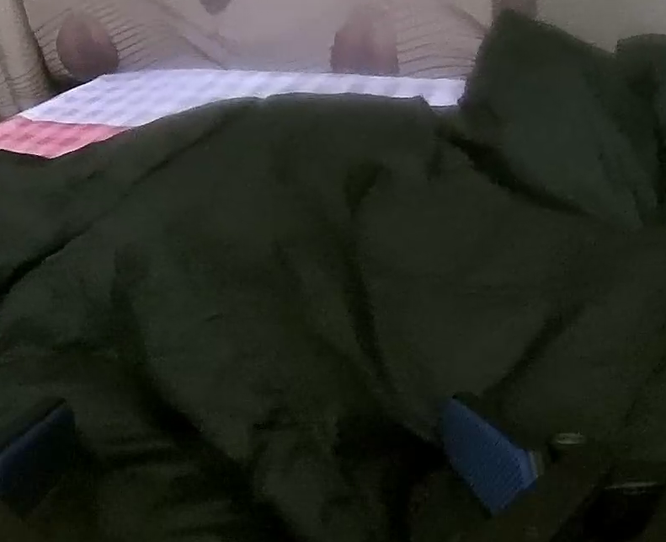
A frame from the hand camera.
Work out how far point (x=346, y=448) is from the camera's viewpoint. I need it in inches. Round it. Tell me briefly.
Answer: Around 6 inches.
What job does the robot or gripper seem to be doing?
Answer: Probably handling or folding a garment.
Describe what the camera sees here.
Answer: A large, dark green piece of fabric, possibly a garment, is spread out and wrinkled across most of the view. Behind it are a pale checked cloth with a reddish checked part on the left and a beige patterned surface. Blue gripper pads show near the bottom of the picture.
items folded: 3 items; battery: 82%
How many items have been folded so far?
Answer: 3 items have been folded so far.
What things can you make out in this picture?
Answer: I can see a dark green fabric item, a pale and reddish checked cloth, a beige patterned surface at the back and blue gripper pads.
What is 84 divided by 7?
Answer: 84 divided by 7 is 12.
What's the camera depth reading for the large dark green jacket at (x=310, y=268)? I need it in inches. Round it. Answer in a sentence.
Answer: It's 8 inches away.
